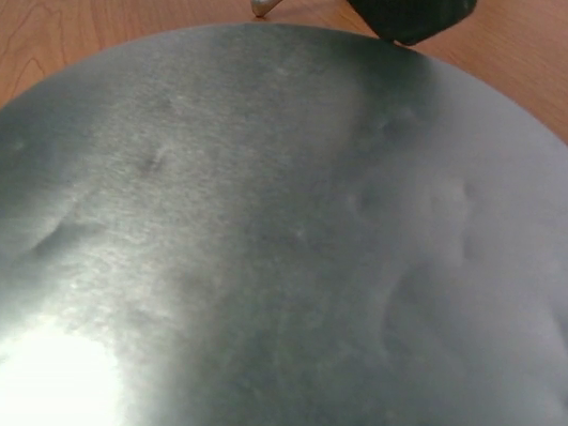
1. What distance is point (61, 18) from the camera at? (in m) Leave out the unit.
0.253
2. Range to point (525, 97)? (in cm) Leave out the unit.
19.6
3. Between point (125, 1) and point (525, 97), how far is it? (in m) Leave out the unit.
0.249
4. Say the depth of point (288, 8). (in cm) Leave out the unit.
27.0
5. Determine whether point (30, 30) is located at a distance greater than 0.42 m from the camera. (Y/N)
N
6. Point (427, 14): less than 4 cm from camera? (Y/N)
N
